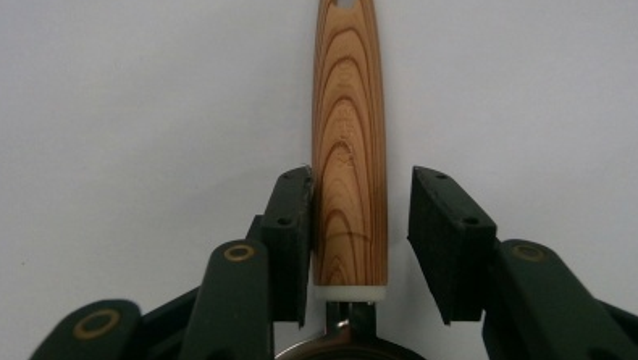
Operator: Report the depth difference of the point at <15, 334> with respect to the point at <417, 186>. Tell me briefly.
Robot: About 2.6 centimetres further away.
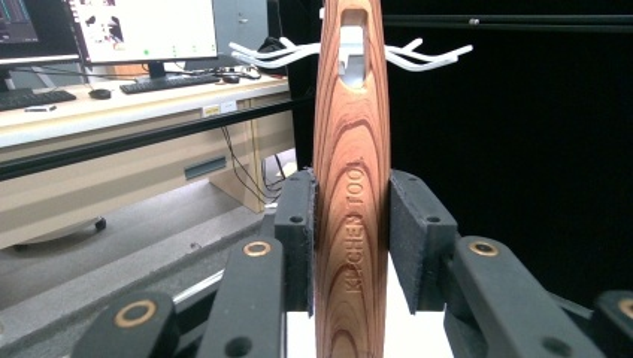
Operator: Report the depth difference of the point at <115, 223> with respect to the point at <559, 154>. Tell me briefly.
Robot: About 96.6 centimetres further away.
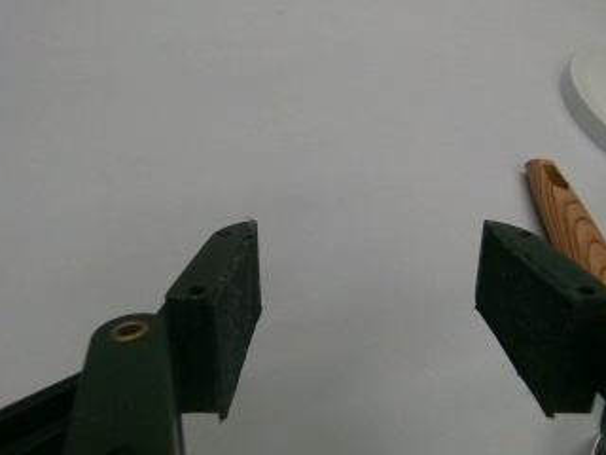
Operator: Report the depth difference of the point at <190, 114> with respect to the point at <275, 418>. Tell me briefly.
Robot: About 9.6 centimetres further away.
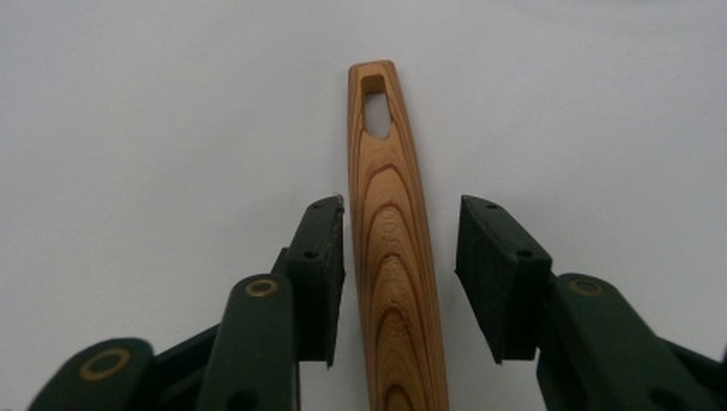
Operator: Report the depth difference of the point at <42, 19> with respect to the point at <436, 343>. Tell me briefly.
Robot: About 4.8 centimetres further away.
